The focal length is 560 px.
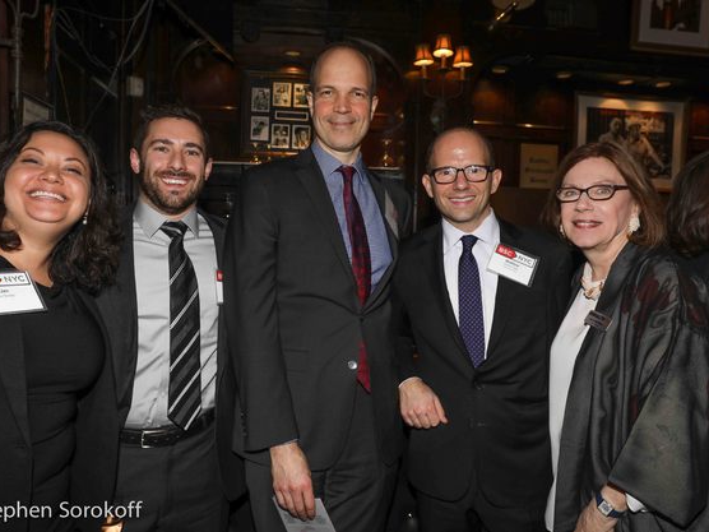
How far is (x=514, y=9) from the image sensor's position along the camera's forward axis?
7079mm

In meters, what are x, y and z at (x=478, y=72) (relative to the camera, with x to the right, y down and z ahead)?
(1.70, -2.65, 7.64)

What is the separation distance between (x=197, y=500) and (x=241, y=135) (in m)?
6.21

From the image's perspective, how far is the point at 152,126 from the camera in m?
2.17

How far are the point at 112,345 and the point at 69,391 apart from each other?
0.25 meters

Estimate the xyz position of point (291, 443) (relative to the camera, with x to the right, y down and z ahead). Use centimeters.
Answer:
(-18, 51, 161)

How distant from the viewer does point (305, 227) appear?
1722 mm

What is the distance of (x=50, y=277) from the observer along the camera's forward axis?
1.73 meters

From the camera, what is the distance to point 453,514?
6.40 ft

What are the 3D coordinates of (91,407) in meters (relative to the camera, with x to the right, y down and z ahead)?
(-0.85, 0.46, 1.79)

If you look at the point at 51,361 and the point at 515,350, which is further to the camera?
the point at 515,350

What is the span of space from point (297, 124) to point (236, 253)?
246 inches

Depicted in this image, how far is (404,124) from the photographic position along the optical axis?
7612 mm

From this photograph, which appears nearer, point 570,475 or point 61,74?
point 570,475

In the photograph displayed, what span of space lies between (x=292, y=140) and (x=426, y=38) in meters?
2.22

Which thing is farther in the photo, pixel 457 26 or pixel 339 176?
pixel 457 26

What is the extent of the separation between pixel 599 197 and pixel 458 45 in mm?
6374

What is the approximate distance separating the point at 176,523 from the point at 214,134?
639cm

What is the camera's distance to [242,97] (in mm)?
7554

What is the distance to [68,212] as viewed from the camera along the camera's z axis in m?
1.66

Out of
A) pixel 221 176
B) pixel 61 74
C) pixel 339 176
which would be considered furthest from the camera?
pixel 221 176

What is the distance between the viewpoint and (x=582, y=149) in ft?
6.19

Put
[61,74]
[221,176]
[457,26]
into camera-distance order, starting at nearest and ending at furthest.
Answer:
[61,74], [221,176], [457,26]
